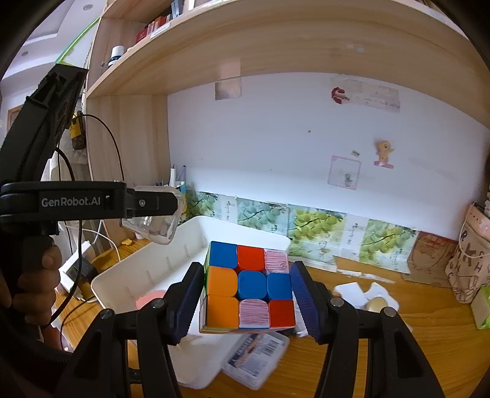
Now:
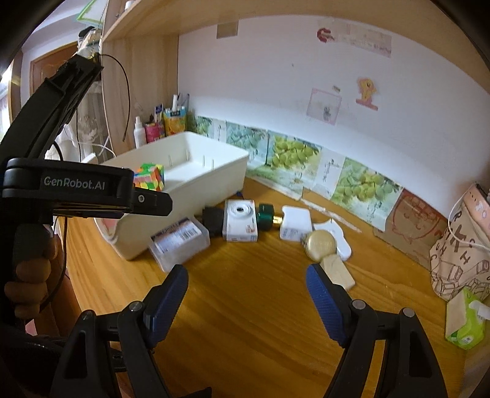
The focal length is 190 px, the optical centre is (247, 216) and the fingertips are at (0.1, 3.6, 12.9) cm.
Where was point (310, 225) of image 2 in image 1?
[363, 296]
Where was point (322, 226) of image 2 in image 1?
[371, 293]
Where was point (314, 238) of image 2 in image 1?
[374, 306]
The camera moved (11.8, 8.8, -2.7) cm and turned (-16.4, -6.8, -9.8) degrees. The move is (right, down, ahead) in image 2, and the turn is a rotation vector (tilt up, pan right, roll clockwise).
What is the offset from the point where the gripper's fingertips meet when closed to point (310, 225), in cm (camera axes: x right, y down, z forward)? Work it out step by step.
Same point in image 1: (363, 296)
Lens distortion: too large to triangulate
Depth by eye ≈ 30.8 cm
Right of the camera ≈ 10.6 cm
Down from the camera ≈ 1.5 cm
Offset = (right, down, depth) − fingertips = (10.6, 1.5, 30.8) − (0.1, 3.6, 12.9) = (10.5, -2.1, 17.9) cm
Between the fingers? no
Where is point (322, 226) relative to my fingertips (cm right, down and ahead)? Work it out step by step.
Same point in image 1: (371, 293)
Lens distortion: too large to triangulate
Depth by eye ≈ 32.2 cm
Right of the camera ≈ 13.3 cm
Down from the camera ≈ 1.8 cm
Offset = (right, down, depth) − fingertips = (13.3, 1.8, 32.2) − (0.1, 3.6, 12.9) = (13.2, -1.8, 19.3) cm
Between the fingers? no
